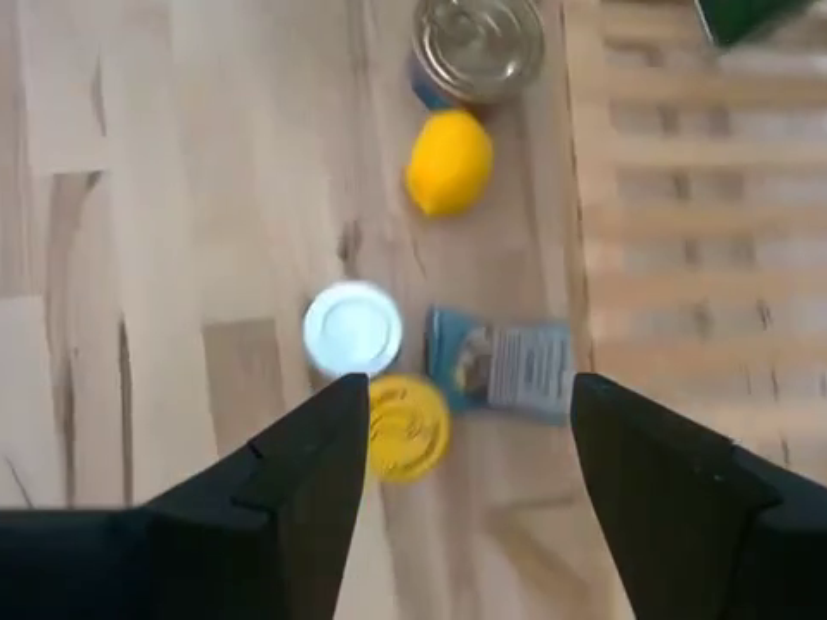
if the hand moves 10 inches straight ahead, does it still fall short of the flat blue packet seen at (503, 365)
(Y/N)
=> N
Determine if the end effector, advanced 3.2 inches along its pointing direction, would still be short of the white-lidded jar seen at (352, 328). (Y/N)
=> Y
Should you shift left or right to be lined up with the white-lidded jar seen at (352, 328)? Reply in plain English.
=> Left, no doubt.
Is the gripper's aim off the flat blue packet seen at (503, 365) by no more than 2 inches? (Y/N)
=> N
